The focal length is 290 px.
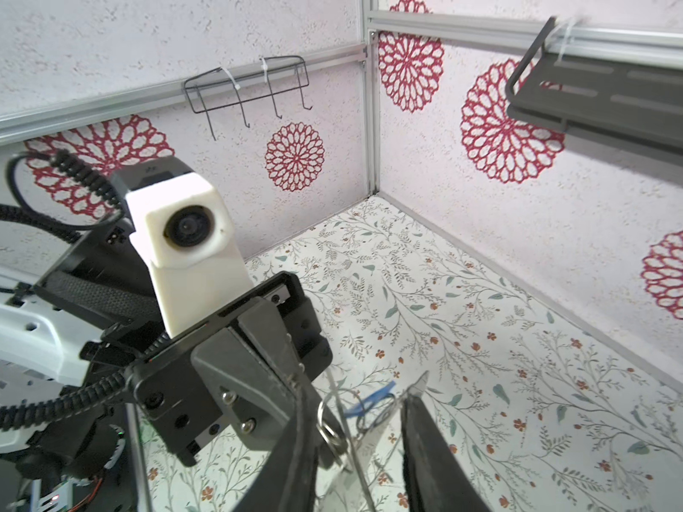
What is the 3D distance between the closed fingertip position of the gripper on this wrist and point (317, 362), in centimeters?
10.8

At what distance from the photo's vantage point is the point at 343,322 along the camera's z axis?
0.59 metres

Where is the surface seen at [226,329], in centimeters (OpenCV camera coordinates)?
(-5.9, 3.6, 15.6)

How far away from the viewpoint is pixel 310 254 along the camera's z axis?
73.6 centimetres

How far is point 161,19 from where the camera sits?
0.49 m

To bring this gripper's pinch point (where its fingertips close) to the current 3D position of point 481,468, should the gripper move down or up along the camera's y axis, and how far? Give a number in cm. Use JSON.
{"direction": "down", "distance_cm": 22.9}

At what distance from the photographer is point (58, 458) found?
14.91 inches

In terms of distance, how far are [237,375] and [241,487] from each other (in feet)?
1.28

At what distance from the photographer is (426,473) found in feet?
0.22

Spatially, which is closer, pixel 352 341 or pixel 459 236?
pixel 352 341

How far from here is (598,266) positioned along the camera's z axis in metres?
0.49

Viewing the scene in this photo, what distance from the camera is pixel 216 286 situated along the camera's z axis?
0.17 metres

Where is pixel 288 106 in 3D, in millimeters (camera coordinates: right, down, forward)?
(-122, -330, 677)

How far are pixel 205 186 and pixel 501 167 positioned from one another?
0.60 meters

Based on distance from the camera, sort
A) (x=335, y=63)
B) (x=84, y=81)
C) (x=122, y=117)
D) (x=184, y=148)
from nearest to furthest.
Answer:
1. (x=84, y=81)
2. (x=122, y=117)
3. (x=184, y=148)
4. (x=335, y=63)

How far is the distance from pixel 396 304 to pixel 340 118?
0.49 m

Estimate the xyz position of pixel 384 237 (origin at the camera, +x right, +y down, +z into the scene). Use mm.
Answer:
(117, -47, 750)

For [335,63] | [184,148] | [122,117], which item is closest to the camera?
[122,117]

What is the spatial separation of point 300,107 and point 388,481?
714 millimetres

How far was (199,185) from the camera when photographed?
12.9 centimetres

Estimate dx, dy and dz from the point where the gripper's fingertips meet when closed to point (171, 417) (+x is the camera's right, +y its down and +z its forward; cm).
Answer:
(-9.0, 2.7, 5.6)

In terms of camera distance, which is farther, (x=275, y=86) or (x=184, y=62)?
(x=275, y=86)

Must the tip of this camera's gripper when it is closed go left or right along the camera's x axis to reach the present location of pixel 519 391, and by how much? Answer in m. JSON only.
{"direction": "right", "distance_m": 0.287}

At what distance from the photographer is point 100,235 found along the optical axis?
0.634ft

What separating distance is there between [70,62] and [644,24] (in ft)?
2.62

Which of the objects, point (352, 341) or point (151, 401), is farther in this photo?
point (352, 341)

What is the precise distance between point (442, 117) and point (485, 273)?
1.135 ft
